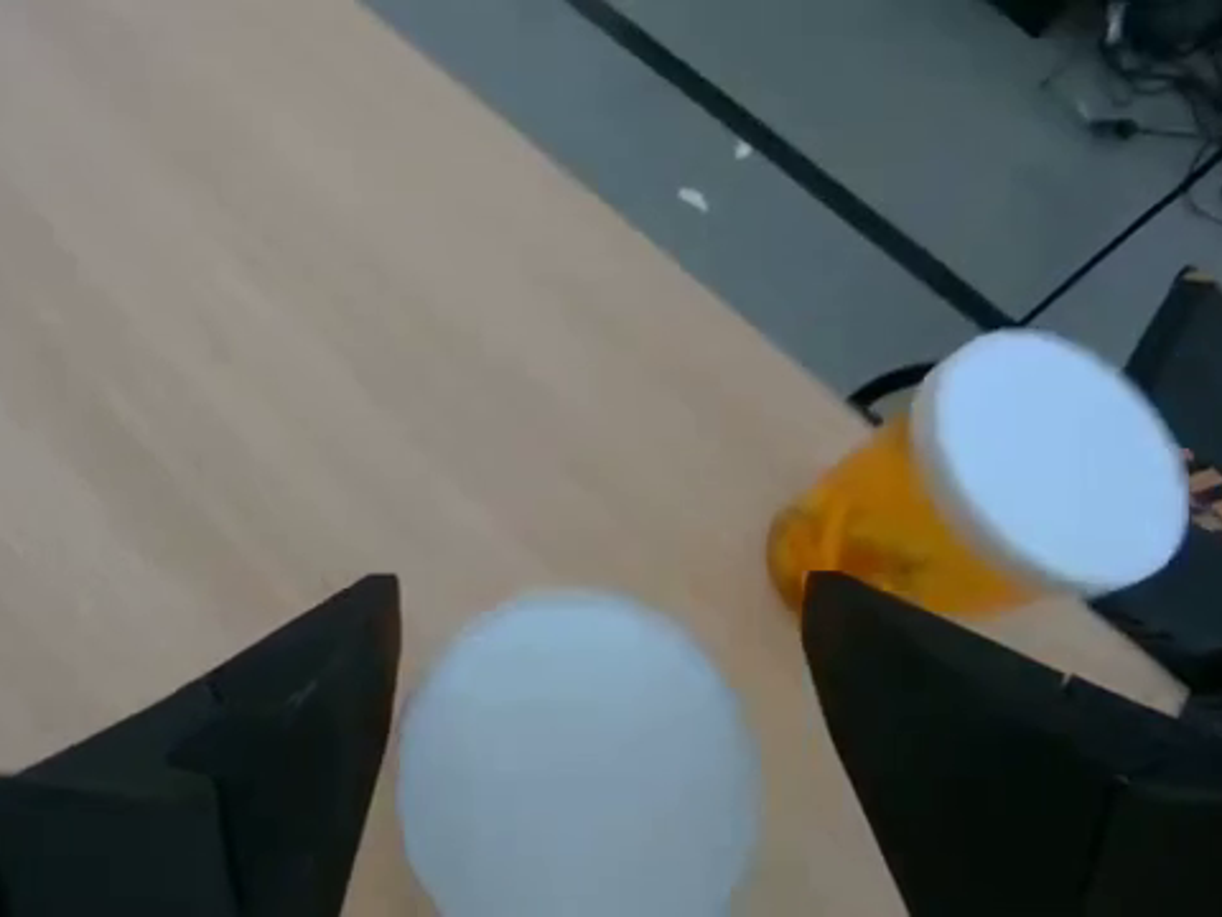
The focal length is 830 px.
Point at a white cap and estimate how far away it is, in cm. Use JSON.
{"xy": [1045, 454], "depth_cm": 13.1}
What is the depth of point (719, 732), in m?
0.101
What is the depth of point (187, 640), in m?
0.157
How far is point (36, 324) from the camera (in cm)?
17.8
